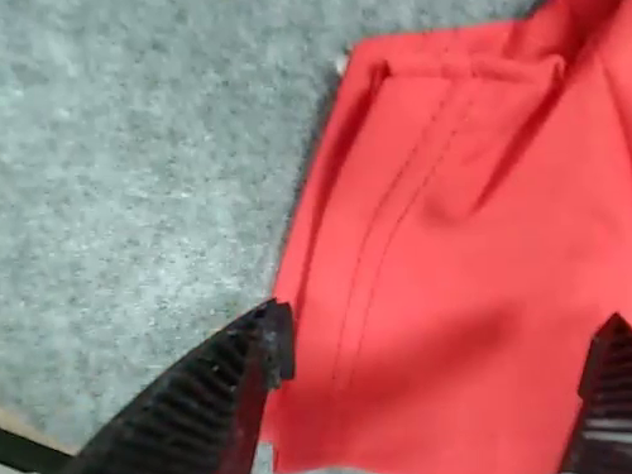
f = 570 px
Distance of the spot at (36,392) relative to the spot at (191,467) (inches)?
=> That's roughly 3.5 in.
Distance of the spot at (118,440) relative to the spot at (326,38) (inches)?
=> That's roughly 3.3 in.
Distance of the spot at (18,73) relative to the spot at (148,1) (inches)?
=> That's roughly 1.2 in.
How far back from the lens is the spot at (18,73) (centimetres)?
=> The depth is 11.8 cm.
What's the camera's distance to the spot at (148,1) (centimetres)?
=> 11.4 cm from the camera.
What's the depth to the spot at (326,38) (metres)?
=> Approximately 0.118 m.
